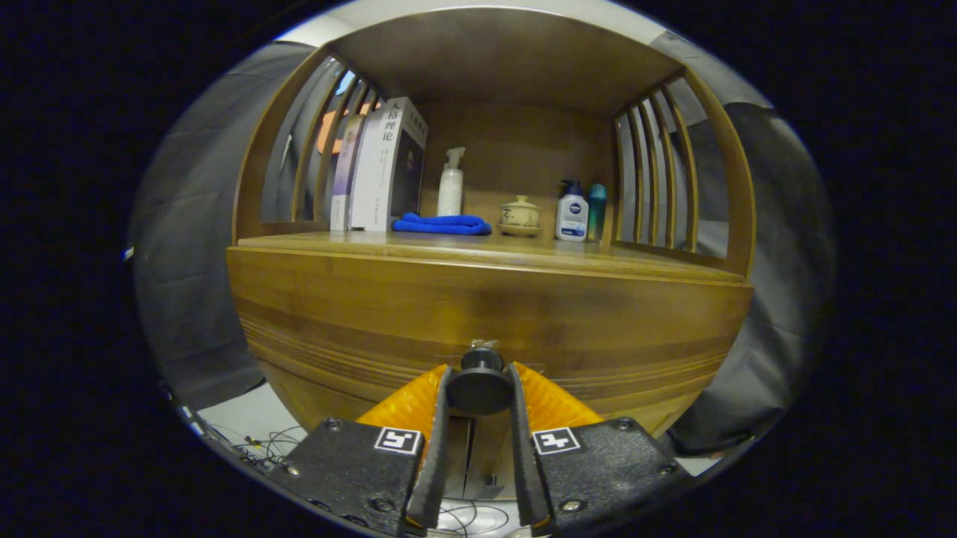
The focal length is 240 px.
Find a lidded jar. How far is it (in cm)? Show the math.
Position in the image: (519, 215)
Endpoints: (500, 213), (539, 217)
Apparent span = √((539 - 500)² + (217 - 213)²) = 39 px
Real span ≈ 6.8 cm
Depth = focal length · real span / apparent span = 240 · 6.8 / 39 = 41.8 cm
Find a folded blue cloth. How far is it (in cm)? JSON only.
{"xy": [445, 223], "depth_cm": 34.0}
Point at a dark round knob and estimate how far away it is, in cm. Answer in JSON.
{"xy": [479, 385], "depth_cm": 11.0}
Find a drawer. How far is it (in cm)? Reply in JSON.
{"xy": [486, 321], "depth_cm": 14.8}
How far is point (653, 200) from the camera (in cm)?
31.0
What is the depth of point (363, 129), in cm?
28.4
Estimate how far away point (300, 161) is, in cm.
21.6
